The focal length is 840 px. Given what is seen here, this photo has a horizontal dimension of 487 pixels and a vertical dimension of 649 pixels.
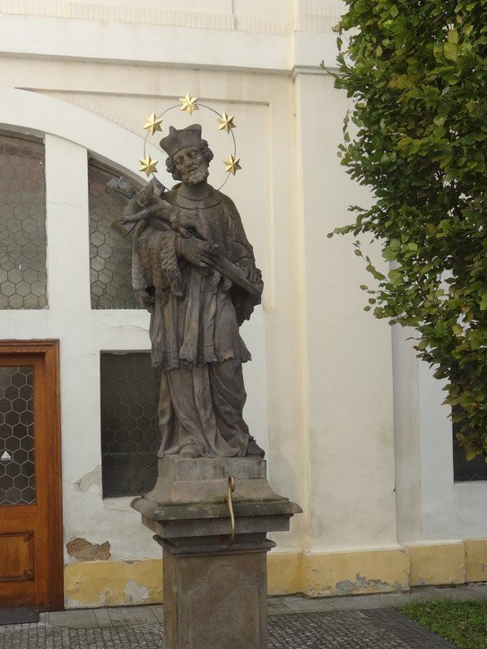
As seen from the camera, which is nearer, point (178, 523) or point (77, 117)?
point (178, 523)

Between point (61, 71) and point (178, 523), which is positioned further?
point (61, 71)

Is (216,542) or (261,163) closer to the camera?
(216,542)

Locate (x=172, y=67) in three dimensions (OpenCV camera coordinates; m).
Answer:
(-0.70, -2.51, 8.55)

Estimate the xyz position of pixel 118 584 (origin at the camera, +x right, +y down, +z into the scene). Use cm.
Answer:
(-118, 247, 778)

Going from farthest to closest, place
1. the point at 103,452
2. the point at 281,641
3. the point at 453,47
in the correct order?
the point at 103,452
the point at 281,641
the point at 453,47

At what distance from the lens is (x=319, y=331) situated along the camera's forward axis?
8365 mm

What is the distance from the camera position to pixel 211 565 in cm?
426

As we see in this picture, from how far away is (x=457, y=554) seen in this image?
8592mm

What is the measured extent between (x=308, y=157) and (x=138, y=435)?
3.21 m

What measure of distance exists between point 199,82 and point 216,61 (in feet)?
0.83

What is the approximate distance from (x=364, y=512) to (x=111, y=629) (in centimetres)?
276

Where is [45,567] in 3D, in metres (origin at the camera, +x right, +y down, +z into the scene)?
(-1.88, 2.31, 7.78)

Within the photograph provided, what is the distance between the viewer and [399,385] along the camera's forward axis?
28.6 ft

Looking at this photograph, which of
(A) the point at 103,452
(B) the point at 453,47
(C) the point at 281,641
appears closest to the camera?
(B) the point at 453,47

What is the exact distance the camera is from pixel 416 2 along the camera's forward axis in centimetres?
482

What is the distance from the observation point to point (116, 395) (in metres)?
8.16

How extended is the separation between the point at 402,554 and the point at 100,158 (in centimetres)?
488

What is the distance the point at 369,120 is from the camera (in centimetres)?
501

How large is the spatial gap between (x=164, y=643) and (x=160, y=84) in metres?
5.76

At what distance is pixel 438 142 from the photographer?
169 inches

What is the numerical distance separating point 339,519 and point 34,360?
3344 millimetres

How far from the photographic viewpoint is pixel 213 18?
8649 mm
